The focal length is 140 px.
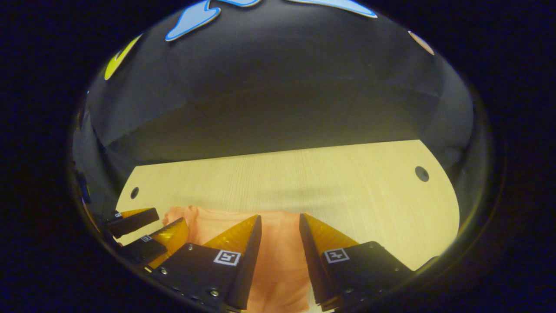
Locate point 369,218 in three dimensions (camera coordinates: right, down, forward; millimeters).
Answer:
(160, 117, 188)

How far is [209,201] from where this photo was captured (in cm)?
25.8

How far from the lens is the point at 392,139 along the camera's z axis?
314 millimetres

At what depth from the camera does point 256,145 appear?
0.32m

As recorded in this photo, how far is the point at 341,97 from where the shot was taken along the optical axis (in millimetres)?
214

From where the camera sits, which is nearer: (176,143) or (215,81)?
(215,81)

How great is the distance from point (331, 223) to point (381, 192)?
13.0 centimetres

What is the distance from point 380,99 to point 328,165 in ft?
0.68

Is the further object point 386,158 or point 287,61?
point 386,158

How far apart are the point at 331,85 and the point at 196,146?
339 millimetres

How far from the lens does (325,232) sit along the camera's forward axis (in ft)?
0.34

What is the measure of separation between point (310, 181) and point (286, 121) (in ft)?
0.47

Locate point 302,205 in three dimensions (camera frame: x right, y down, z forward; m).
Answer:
(0.042, 0.092, 0.236)

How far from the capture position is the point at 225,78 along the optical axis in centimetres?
18.3

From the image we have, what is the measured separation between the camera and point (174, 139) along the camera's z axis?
28.2 cm

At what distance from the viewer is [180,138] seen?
28.3 centimetres

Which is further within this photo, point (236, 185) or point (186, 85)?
point (236, 185)
